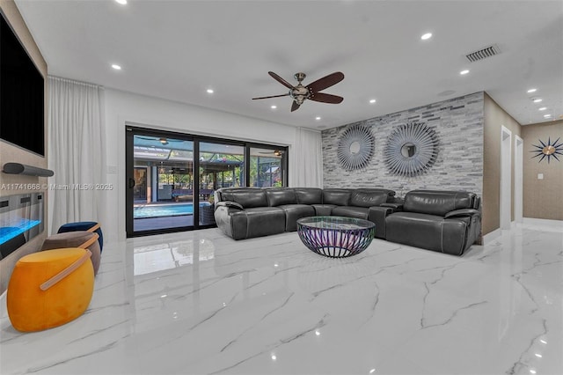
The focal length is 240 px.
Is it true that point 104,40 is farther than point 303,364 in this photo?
Yes

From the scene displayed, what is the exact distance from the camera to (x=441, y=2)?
6.44 ft

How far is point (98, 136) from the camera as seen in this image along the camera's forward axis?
363cm

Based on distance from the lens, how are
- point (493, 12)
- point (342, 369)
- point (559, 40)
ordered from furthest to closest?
point (559, 40) → point (493, 12) → point (342, 369)

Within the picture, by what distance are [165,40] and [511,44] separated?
3.64m

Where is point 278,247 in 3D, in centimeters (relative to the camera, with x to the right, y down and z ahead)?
(-4, 86, 338)

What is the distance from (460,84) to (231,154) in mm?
4314

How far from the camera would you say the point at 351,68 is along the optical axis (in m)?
3.09

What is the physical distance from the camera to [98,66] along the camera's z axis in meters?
3.04

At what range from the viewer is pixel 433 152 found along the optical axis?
4316mm

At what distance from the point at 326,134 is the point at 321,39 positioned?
13.7 feet

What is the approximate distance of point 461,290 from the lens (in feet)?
6.72

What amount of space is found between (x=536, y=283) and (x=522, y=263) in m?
0.71

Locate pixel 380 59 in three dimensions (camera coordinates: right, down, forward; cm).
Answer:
(120, -155, 287)

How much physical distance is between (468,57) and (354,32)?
151 cm

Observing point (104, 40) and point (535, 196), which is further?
point (535, 196)

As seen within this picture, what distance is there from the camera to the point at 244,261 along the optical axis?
9.16 ft

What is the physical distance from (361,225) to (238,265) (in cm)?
165

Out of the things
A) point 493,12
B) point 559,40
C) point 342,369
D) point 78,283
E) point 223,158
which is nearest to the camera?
point 342,369

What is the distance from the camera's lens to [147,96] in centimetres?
409

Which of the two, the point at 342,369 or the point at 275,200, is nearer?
the point at 342,369

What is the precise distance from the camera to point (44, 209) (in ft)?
9.76

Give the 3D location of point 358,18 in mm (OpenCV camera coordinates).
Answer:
(704, -1540, 2166)
